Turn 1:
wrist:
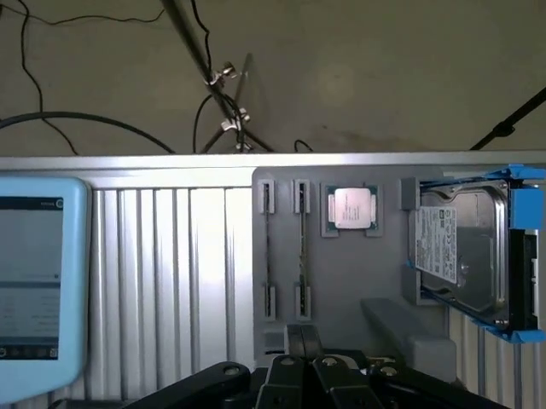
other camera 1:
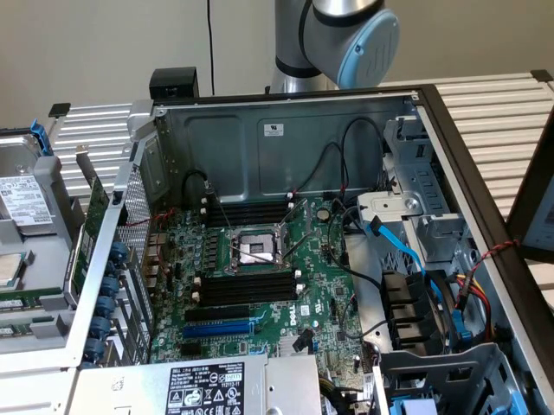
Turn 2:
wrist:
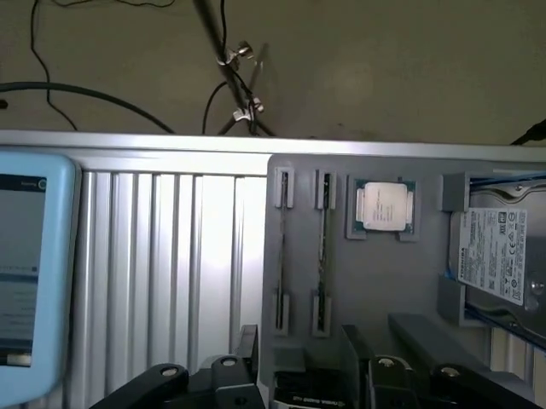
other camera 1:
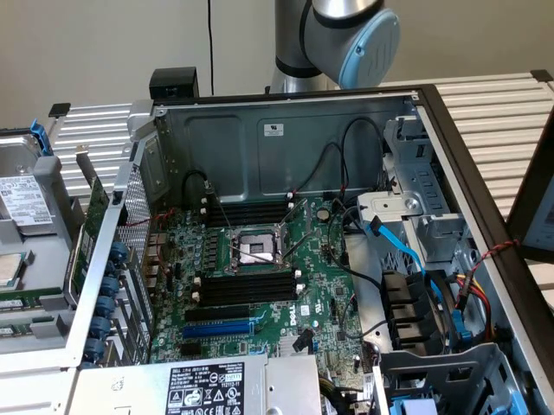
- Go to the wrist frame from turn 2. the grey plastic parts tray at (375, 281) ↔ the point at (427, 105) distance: 107.4cm.
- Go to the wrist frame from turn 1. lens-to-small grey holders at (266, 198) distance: 34.3cm.
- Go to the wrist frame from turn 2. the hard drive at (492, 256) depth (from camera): 23.9cm.
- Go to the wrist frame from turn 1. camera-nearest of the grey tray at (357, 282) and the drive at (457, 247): The drive.
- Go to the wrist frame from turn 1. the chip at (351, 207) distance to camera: 34.9cm.
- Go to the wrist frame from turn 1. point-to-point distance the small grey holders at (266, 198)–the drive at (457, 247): 17.7cm.
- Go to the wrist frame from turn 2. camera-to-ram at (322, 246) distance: 30.2cm.
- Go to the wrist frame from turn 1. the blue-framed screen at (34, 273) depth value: 33.9cm.
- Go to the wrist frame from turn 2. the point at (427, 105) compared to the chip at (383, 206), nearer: The chip at (383, 206).
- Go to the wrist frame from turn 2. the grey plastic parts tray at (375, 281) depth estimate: 30.8cm.
